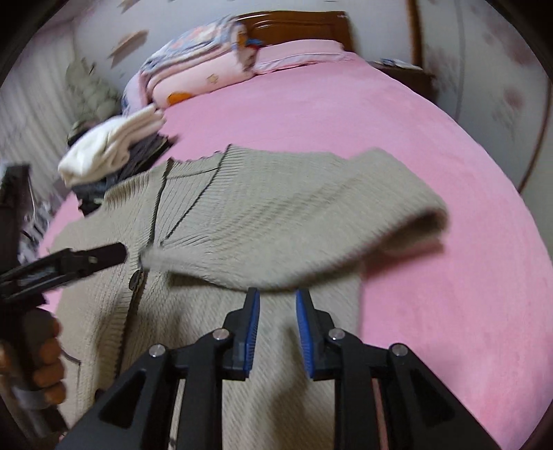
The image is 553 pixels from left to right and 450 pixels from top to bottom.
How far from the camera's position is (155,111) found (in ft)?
1.46

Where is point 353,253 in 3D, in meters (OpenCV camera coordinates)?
(0.061, 0.012, 0.160)

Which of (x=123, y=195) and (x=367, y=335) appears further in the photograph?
(x=123, y=195)

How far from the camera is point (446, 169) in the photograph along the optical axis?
23.4cm

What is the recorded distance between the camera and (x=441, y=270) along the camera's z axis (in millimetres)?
156

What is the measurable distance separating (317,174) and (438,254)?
0.18 meters

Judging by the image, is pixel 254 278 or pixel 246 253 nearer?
pixel 254 278

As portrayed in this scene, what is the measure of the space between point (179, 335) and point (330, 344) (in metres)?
0.16

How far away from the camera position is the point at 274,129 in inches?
16.43

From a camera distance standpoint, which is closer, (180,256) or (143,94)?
(180,256)

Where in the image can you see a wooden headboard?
(297, 27)

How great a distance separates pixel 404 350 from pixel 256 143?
41.1 cm

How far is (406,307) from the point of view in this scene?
14.8 centimetres

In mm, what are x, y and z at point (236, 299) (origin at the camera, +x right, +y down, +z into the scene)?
(-38, 56, 189)

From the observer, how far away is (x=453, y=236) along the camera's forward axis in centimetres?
17.1

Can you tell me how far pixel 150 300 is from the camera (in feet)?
0.68

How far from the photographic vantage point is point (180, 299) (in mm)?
202

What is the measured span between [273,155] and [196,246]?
19.2cm
